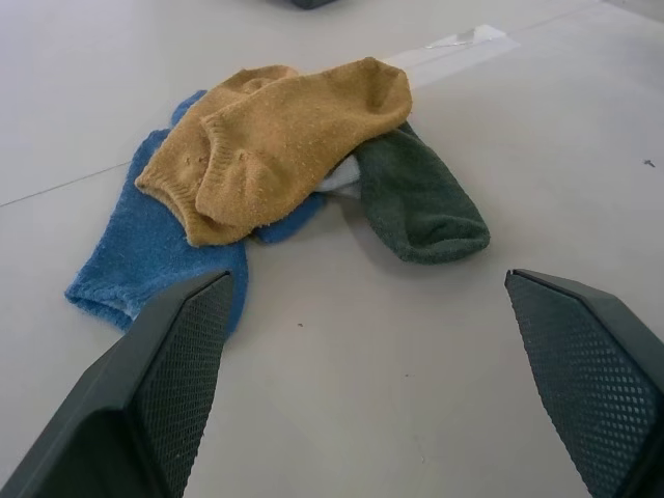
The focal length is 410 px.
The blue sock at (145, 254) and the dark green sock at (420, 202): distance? 0.152 metres.
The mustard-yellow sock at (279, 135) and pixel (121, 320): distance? 0.132 metres.
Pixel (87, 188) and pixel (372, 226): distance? 0.183 metres.
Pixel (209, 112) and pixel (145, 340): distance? 0.224 metres.
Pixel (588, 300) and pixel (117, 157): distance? 0.292 metres.
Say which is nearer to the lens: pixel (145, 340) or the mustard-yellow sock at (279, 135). Pixel (145, 340).
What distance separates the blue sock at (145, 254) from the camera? 0.213 metres.
